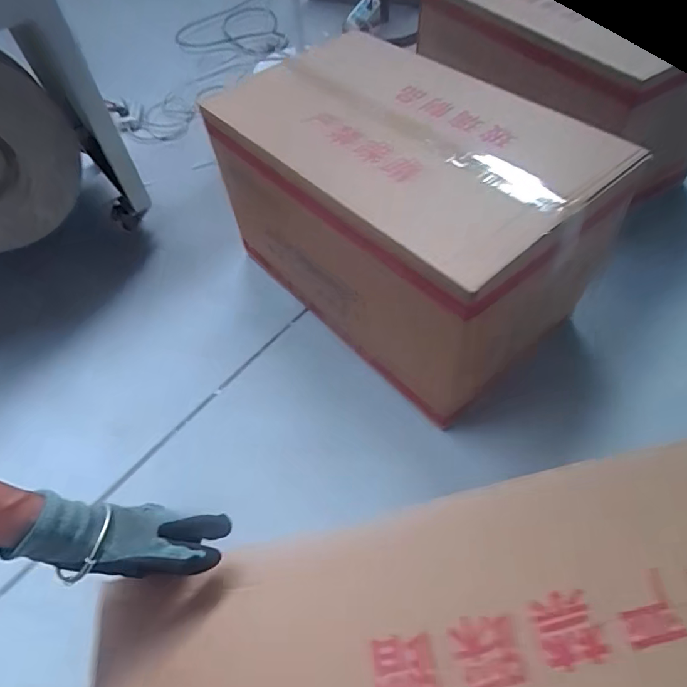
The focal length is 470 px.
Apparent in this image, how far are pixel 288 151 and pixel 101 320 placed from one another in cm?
73.1

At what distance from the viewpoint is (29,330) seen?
131.9 centimetres

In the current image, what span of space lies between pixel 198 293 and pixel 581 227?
1039 mm

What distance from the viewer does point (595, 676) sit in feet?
1.234

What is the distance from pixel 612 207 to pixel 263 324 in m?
0.829

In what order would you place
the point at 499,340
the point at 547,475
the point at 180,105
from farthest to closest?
the point at 180,105, the point at 499,340, the point at 547,475

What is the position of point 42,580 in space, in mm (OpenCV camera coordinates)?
(-546, 429, 850)

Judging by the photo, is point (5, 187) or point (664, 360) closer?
point (5, 187)

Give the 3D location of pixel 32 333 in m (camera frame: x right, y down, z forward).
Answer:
(-0.875, -0.029, 1.319)

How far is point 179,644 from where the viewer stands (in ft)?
1.362

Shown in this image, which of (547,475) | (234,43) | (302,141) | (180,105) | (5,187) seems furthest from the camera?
(234,43)

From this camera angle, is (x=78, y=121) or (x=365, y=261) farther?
(x=78, y=121)

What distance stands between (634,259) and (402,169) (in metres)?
0.831

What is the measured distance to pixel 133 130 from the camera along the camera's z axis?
5.763ft

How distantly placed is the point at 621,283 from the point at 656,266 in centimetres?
9.4

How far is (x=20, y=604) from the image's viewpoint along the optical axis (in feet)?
2.733

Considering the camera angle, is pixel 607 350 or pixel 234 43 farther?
pixel 234 43

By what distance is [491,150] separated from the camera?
0.825 m

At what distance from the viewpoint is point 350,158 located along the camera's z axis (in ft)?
2.820

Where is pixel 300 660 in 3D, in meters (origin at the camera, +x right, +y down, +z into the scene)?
(-0.037, 0.271, 0.400)

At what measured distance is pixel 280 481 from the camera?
111.9cm

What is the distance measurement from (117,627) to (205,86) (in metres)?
2.175

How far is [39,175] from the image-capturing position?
117.9cm
